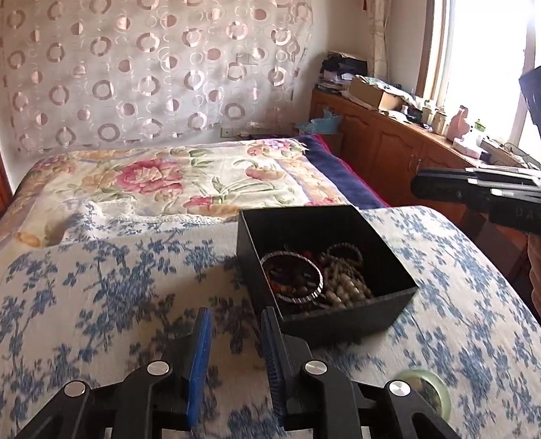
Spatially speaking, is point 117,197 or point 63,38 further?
point 63,38

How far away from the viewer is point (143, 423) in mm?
47

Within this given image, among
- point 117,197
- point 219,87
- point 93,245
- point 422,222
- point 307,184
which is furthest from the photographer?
point 219,87

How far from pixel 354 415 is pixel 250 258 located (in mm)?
182

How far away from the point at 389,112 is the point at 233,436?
181.3cm

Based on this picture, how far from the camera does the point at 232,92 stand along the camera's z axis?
6.216 feet

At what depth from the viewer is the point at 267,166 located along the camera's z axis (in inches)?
46.88

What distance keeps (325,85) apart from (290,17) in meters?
0.628

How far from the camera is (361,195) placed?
1082 millimetres

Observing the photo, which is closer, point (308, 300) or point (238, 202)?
point (308, 300)

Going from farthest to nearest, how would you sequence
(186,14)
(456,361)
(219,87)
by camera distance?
(219,87) → (186,14) → (456,361)

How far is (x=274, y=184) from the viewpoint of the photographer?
1.053 meters

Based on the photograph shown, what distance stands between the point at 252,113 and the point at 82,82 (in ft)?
4.184

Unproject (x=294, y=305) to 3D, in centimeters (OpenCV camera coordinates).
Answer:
(2.1, 7.2, 22.3)

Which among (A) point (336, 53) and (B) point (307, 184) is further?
(A) point (336, 53)

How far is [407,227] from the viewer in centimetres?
39.4

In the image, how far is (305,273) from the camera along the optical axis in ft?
0.838

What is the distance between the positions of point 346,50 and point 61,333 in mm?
2549

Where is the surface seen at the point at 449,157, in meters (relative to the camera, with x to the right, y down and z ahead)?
(0.925, -0.335, 1.187)

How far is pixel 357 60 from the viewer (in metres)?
1.852

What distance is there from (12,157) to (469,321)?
246.6 cm

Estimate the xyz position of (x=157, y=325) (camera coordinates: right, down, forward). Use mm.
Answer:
(-94, 88, 206)

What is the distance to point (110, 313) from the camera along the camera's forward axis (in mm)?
204
